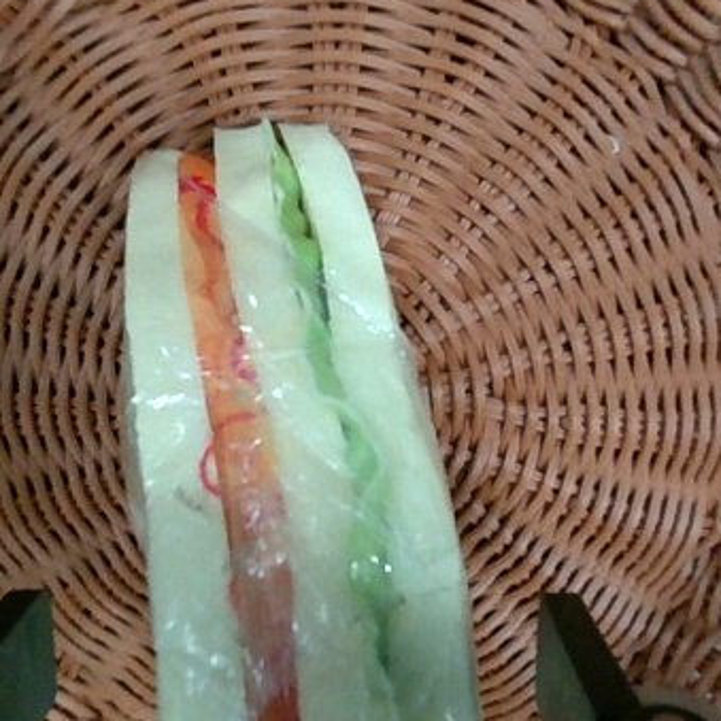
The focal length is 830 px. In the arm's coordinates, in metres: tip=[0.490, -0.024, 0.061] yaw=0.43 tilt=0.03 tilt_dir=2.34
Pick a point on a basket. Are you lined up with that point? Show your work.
Basket: pixel (651, 84)
Where the gripper would land: (301, 604)
Gap right in the picture ~ 0.082 m
Gap up in the picture ~ 0.107 m
Picture right, in the arm's axes = (cos(yaw), sin(yaw)) = (cos(0.43), sin(0.43)) = (0.909, 0.417)
Picture up, in the arm's axes = (-sin(yaw), cos(yaw)) = (-0.417, 0.909)
Move = gap right * picture right + gap up * picture up = 0.082 * (0.909, 0.417) + 0.107 * (-0.417, 0.909) = (0.030, 0.131) m
Goal = tip + move = (0.490, -0.024) + (0.030, 0.131) = (0.520, 0.107) m
Distance to move = sqrt(0.030**2 + 0.131**2) = 0.134 m
Lined up (within 0.02 m)? 0.134 >= 0.02, so no
